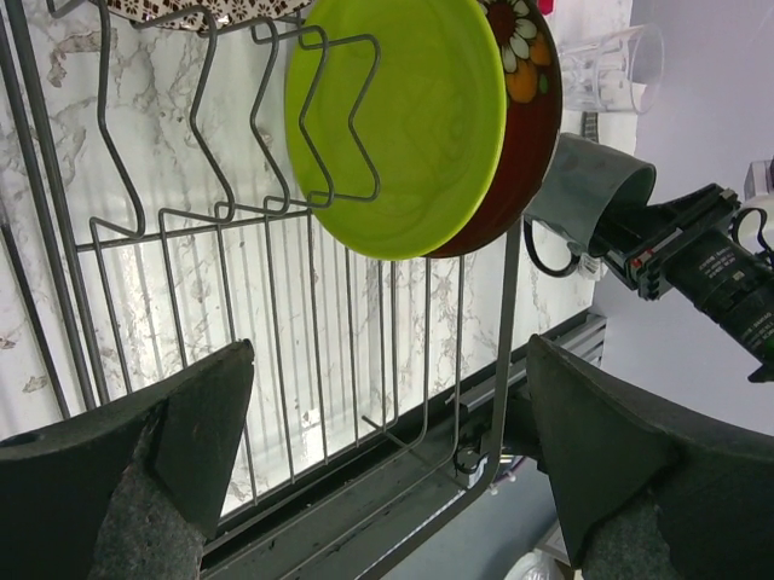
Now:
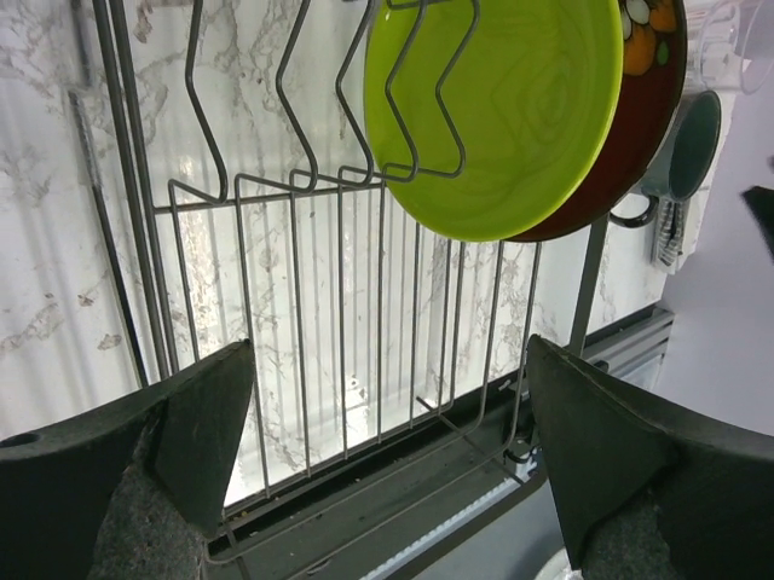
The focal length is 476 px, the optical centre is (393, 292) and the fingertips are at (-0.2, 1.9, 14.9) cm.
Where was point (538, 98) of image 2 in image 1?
[442, 125]
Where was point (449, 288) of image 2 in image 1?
[384, 307]
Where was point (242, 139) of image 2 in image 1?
[165, 175]
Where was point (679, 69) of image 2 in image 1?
[557, 97]
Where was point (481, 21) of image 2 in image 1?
[383, 58]
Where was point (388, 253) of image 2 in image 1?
[322, 277]
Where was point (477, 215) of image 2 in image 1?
[398, 235]
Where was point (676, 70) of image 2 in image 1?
[555, 98]
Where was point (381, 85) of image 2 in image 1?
[296, 119]
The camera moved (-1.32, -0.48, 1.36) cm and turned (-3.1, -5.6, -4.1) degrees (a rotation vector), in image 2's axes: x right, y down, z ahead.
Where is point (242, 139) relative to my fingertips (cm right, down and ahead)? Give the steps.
Match in image 1: (165, 175)
Lens distortion: small
With the camera's turn undone = (165, 175) rotated by (3.1, 5.6, 4.1) degrees = (226, 138)
Shift in x = 226 - 242 = -16 px
Pixels from centre = 226 - 393 = -167 px
Depth = (focal length * move right - pixels from centre * move ahead) / shift = (476 * (-1.32) - (-167) * 1.36) / (-16) = (-628.32 - (-227.12)) / (-16) = -401.2 / (-16) = 25.1 cm
Right of the camera = (x - centre x) * depth / focal length = (242 - 393) * 25.1 / 476 = -8.0 cm
Down from the camera = (y - centre y) * depth / focal length = (139 - 292) * 25.1 / 476 = -8.1 cm
Offset = (right, down, depth) - fingertips = (-8.0, -8.1, 25.1) - (-0.2, 1.9, 14.9) = (-7.8, -10.0, 10.2) cm
Is that point where the fingertips would close? no
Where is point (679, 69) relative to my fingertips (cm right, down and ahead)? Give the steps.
Match in image 1: (557, 97)
Lens distortion: small
With the camera's turn undone = (557, 97) rotated by (3.1, 5.6, 4.1) degrees = (631, 72)
Shift in x = 631 - 679 = -48 px
Pixels from centre = 631 - 393 = 238 px
Depth = (focal length * move right - pixels from centre * move ahead) / shift = (476 * (-1.32) - 238 * 1.36) / (-48) = (-628.32 - 323.68) / (-48) = -952 / (-48) = 19.8 cm
Right of the camera: about 12.0 cm
Down from the camera: about -9.4 cm
Offset = (right, down, depth) - fingertips = (12.0, -9.4, 19.8) - (-0.2, 1.9, 14.9) = (12.2, -11.3, 4.9) cm
Is that point where the fingertips would close? no
